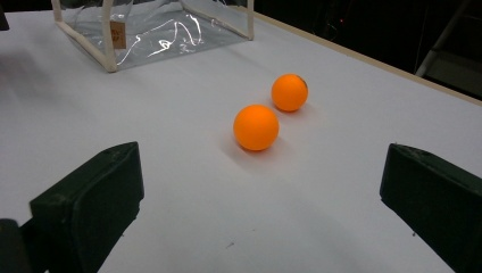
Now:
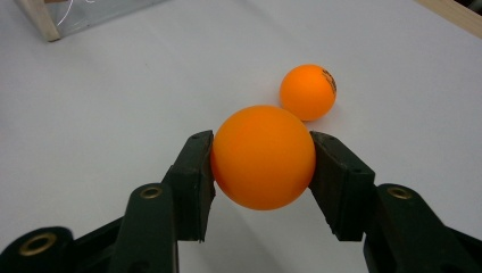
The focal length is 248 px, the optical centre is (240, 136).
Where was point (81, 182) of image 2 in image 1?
[139, 143]
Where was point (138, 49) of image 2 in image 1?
[171, 78]
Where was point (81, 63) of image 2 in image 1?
[132, 83]
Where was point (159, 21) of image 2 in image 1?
[184, 64]
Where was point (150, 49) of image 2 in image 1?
[179, 78]
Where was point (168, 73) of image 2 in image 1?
[193, 90]
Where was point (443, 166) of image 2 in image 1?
[387, 139]
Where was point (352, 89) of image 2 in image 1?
[320, 100]
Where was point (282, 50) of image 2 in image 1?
[269, 80]
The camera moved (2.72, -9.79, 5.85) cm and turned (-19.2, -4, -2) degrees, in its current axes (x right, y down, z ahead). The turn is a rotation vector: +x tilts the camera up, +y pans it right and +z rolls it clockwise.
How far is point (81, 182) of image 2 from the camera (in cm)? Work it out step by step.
Same point in image 1: (139, 143)
Lens distortion: small
Without the rotation = (139, 143) rotated by (19.2, 4, 2) degrees = (156, 55)
Disparity in y = 55 - 182 = -127 px
Pixels from centre = 55 - 136 = -81 px
Depth = (focal length * move down - pixels from centre * move ahead) / disparity = (248 * (-9.79) - (-81) * 5.85) / (-127) = (-2427.92 - (-473.85)) / (-127) = -1954.07 / (-127) = 15.4 cm
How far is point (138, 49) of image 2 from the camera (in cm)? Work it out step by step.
Same point in image 1: (171, 78)
Lens distortion: small
Without the rotation = (171, 78) rotated by (19.2, 4, 2) degrees = (184, -22)
Disparity in y = -22 - 49 = -71 px
Pixels from centre = -22 - 136 = -158 px
Depth = (focal length * move down - pixels from centre * move ahead) / disparity = (248 * (-9.79) - (-158) * 5.85) / (-71) = (-2427.92 - (-924.3)) / (-71) = -1503.62 / (-71) = 21.2 cm
